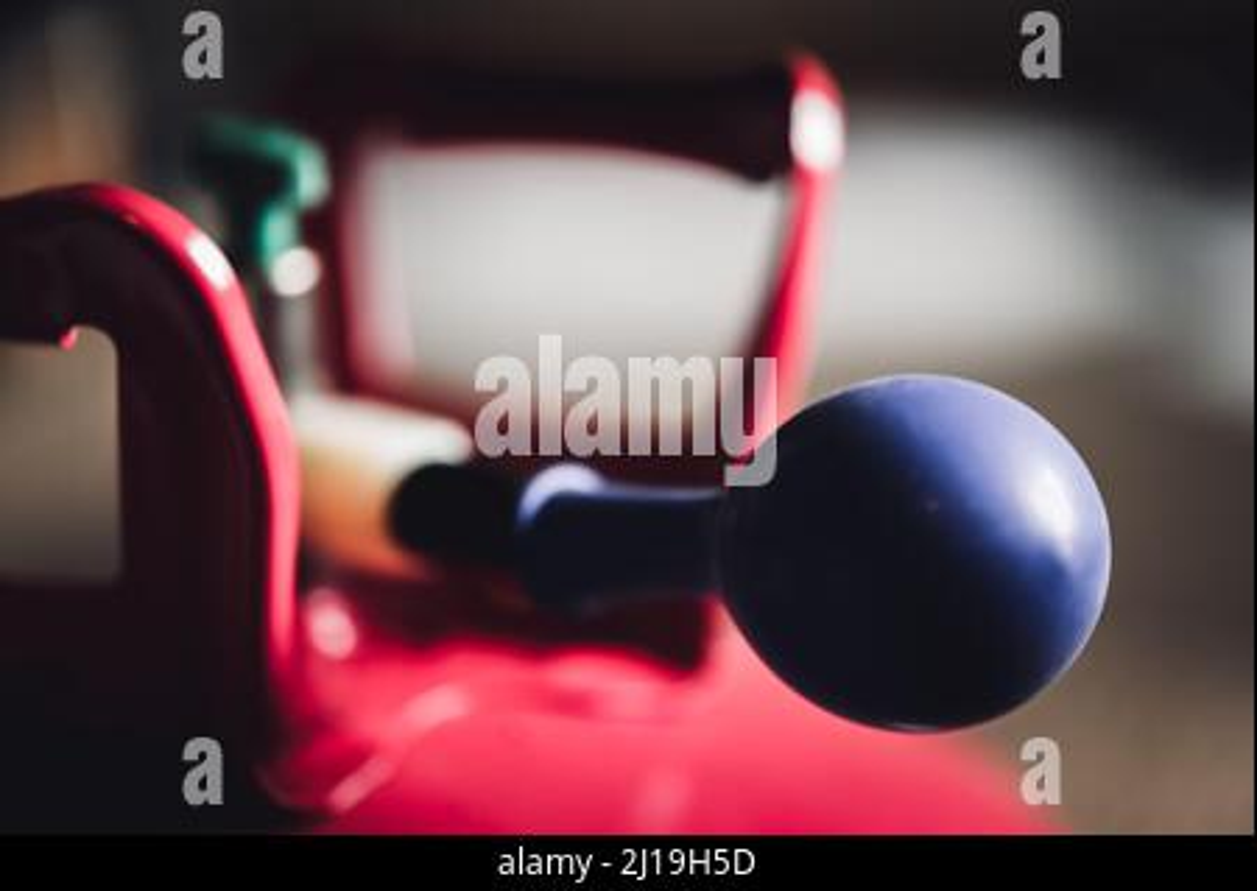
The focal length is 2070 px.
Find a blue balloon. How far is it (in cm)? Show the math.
Position in the image: (917, 554)
Endpoints: (719, 562), (1107, 543)
Apparent size = √((1107 - 719)² + (562 - 543)²) = 388 px
Actual size ≈ 8.0 cm
Distance from the camera = focal length · actual size / apparent size = 2070 · 8.0 / 388 = 42.7 cm
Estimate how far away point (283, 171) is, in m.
0.587
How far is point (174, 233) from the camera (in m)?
0.457
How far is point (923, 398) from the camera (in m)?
0.434
